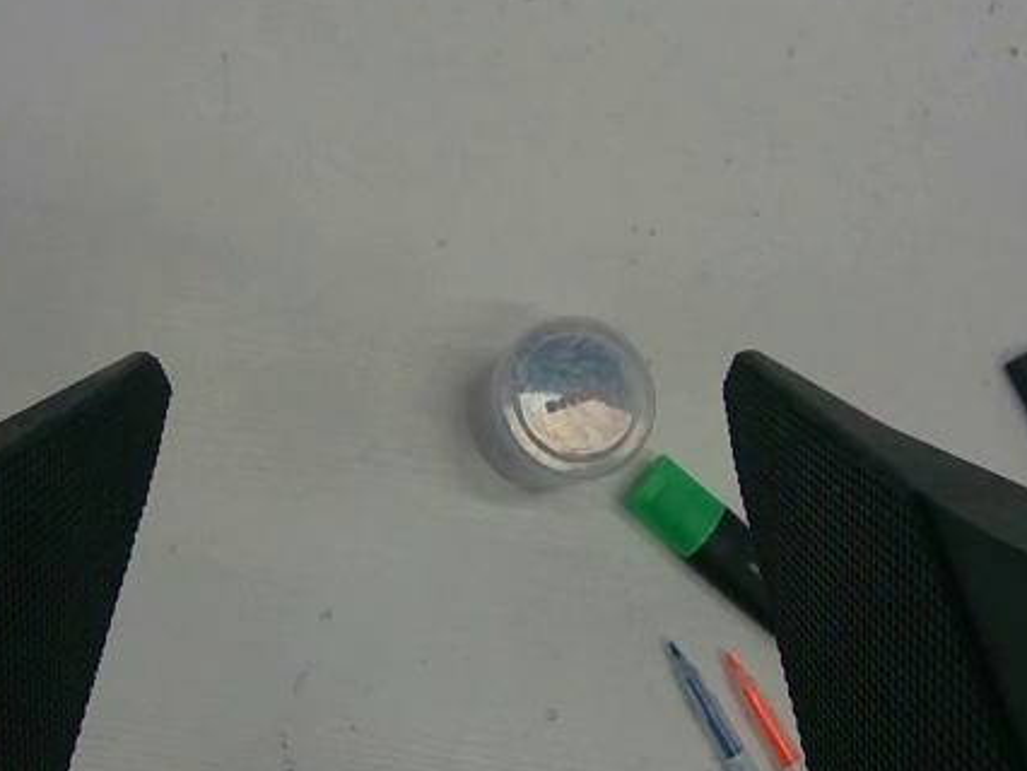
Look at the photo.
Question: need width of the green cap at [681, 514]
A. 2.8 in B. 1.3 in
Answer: B. 1.3 in

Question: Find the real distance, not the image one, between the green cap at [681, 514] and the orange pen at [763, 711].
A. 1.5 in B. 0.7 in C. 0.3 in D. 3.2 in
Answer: D. 3.2 in

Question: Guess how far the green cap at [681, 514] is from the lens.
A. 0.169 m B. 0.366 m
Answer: B. 0.366 m

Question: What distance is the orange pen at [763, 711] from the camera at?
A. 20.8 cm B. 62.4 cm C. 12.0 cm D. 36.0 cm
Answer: D. 36.0 cm

